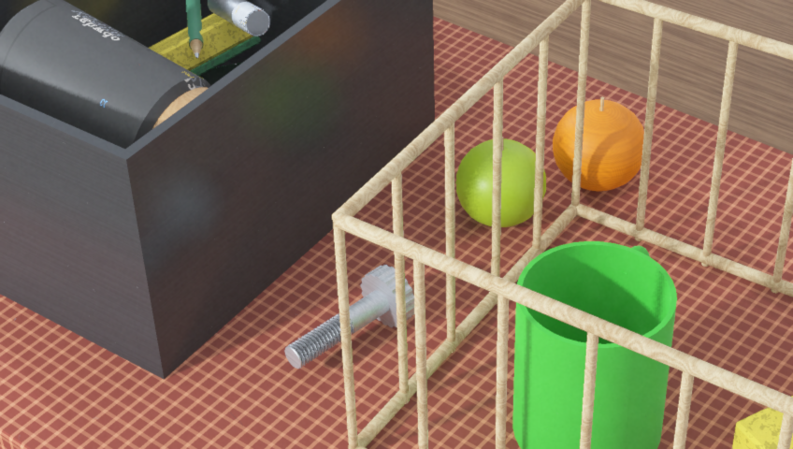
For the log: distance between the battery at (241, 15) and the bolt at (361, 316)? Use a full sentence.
The battery at (241, 15) and the bolt at (361, 316) are 22.5 centimetres apart.

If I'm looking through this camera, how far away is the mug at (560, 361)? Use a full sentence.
The mug at (560, 361) sits 84.1 centimetres from the camera.

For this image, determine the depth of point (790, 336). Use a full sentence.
The distance between the lens and point (790, 336) is 98.1 centimetres.

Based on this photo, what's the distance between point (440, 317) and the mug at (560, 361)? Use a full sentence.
As the crow flies, point (440, 317) to the mug at (560, 361) is 17.3 centimetres.

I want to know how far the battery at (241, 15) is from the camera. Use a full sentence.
From the lens, the battery at (241, 15) is about 104.4 centimetres away.

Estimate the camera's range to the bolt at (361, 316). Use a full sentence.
As far as I can tell, the bolt at (361, 316) is 97.1 centimetres from the camera.

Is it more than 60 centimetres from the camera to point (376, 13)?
Yes.

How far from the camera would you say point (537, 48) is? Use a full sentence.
From the lens, point (537, 48) is about 277.6 centimetres away.

